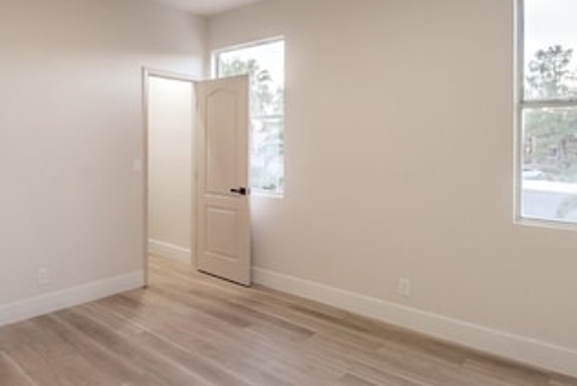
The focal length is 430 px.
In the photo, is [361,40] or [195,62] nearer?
[361,40]

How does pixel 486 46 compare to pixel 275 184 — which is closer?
pixel 486 46

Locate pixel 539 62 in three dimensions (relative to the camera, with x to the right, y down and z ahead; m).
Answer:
(1.59, -0.89, 3.30)

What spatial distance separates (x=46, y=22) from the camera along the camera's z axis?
3.11m

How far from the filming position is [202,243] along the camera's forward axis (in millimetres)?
4773

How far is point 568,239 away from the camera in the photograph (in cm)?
324

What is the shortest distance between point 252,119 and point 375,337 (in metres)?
2.35

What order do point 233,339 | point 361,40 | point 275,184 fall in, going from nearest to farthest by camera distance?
point 233,339 < point 361,40 < point 275,184

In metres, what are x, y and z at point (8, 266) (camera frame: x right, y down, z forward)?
(-2.23, 0.59, 3.00)

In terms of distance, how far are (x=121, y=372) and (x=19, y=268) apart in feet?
4.30

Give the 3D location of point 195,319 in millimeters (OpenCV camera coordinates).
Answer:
(-814, 1044, 3525)

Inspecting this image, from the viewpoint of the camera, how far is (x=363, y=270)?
13.0 ft

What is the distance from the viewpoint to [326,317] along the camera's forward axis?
3829 mm

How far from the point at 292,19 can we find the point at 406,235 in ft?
7.31

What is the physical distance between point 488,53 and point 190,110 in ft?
10.3

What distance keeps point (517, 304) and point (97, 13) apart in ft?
13.1

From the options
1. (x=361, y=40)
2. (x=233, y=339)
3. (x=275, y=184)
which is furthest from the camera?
(x=275, y=184)

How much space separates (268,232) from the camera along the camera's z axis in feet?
14.7

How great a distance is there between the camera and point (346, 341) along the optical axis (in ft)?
11.2

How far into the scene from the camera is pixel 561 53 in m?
3.25

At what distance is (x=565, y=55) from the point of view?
3236 mm

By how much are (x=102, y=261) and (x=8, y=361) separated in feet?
4.41

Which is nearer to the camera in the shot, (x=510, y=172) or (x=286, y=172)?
(x=510, y=172)
